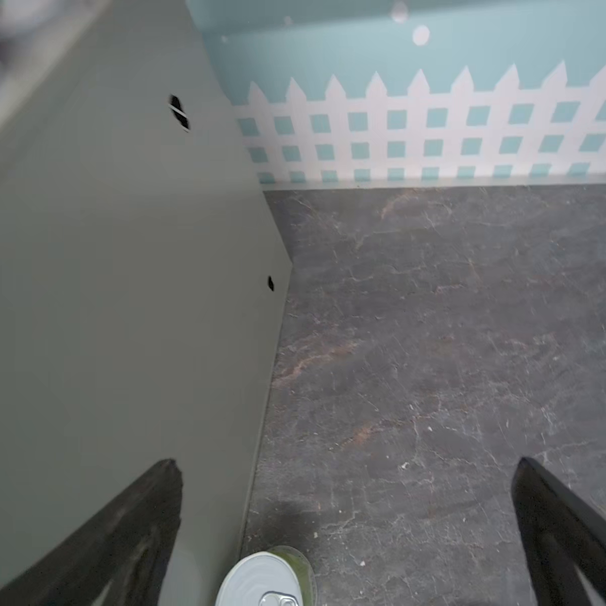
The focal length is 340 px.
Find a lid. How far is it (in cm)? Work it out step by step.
Pixel: (262, 577)
Opposite edges: (224, 578), (297, 578)
Span in the image = 297 - 224 = 73 px
Real span ~ 6.3 cm
Depth = focal length * real span / span in the image = 340 * 6.3 / 73 = 29.3 cm
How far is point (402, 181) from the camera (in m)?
0.599
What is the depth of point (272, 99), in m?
0.515
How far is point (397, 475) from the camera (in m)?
0.368
